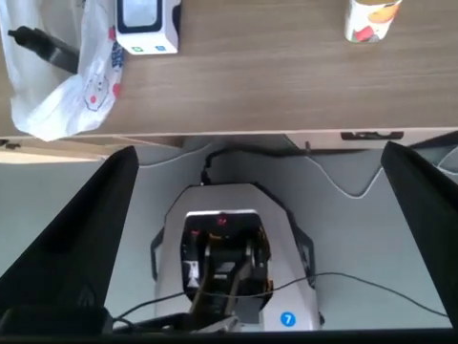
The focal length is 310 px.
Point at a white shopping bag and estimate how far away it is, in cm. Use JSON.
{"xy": [61, 101], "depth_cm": 50.3}
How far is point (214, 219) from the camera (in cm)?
112.4
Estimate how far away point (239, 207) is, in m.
1.083
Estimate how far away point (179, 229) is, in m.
1.119
